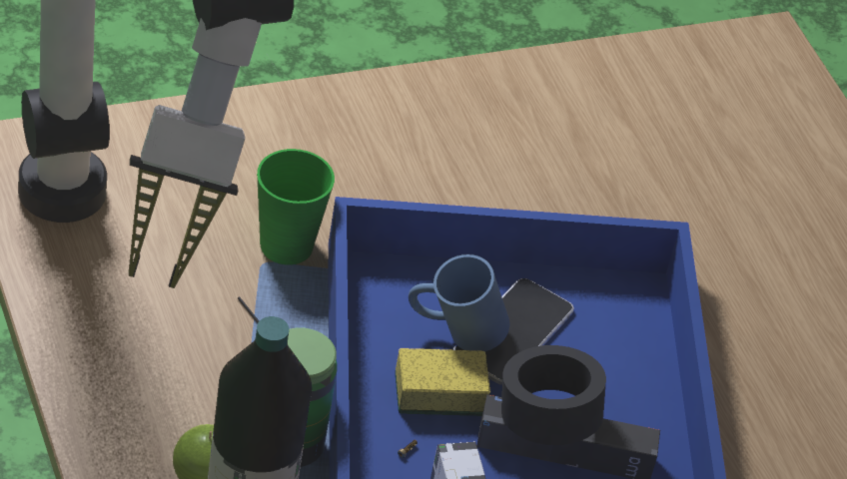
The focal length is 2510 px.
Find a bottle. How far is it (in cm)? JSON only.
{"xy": [261, 409], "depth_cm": 233.2}
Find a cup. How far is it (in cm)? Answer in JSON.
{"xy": [292, 203], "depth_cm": 271.5}
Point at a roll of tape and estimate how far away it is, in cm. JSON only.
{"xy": [558, 376], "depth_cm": 264.5}
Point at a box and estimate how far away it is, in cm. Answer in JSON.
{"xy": [589, 453], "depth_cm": 262.8}
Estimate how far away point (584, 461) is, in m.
2.638
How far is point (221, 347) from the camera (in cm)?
270.3
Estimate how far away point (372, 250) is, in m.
2.827
